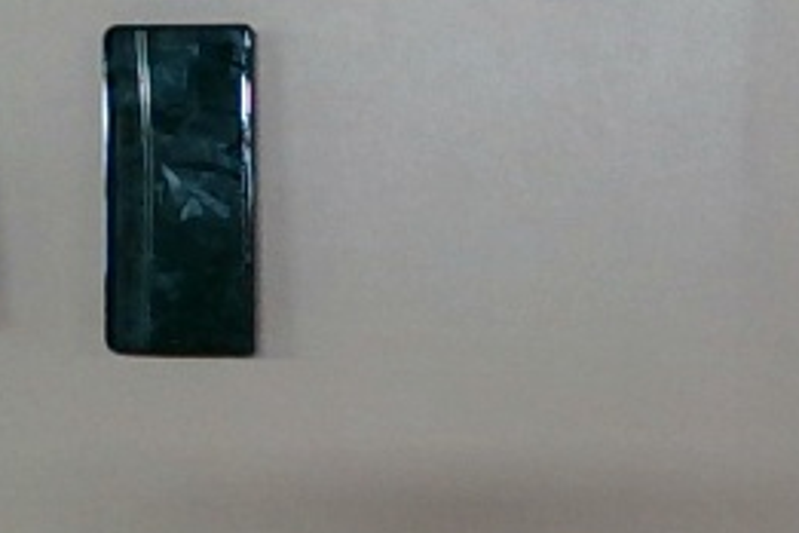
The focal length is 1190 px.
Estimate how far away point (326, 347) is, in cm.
57.5
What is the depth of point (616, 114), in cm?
56.5
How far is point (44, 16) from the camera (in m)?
0.565
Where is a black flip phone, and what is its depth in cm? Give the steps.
Pixel: (182, 264)
Opposite edges: (180, 26), (180, 353)
Size in the image = 353 − 26 = 327 px
Physical size ≈ 15.5 cm
Distance = focal length × physical size / size in the image = 1190 × 15.5 / 327 = 56.4 cm
